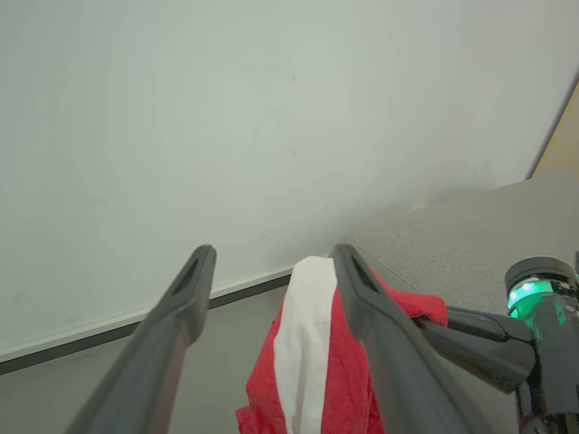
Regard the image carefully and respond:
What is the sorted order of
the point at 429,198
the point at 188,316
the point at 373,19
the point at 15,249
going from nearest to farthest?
the point at 188,316 → the point at 15,249 → the point at 373,19 → the point at 429,198

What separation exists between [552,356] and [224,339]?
2.337 ft

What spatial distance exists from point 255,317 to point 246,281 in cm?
10.7

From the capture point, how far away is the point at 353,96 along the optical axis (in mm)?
759

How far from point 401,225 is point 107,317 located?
0.713 meters

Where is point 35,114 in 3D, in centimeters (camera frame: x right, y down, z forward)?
(-40.8, -16.6, 44.2)

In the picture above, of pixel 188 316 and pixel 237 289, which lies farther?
pixel 237 289

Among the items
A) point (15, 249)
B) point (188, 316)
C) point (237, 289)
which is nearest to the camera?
point (188, 316)

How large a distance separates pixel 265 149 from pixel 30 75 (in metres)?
0.444

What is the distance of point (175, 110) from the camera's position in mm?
555

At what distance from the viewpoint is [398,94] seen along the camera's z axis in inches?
32.76

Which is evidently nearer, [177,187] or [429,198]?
[177,187]

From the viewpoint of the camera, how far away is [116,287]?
64.9 cm

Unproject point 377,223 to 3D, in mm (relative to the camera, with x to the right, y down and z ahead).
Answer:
(191, 15, 661)

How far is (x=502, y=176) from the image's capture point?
4.606ft

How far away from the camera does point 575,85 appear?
136.2 cm

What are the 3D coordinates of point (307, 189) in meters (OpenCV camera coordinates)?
(0.048, -0.075, 0.820)

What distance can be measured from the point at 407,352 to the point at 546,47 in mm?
1509

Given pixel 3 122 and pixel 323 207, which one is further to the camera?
pixel 323 207

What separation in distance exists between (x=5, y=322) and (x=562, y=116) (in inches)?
83.36

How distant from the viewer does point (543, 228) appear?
2.102 feet

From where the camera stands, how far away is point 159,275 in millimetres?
694

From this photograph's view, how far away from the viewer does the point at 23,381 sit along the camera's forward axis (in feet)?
1.891
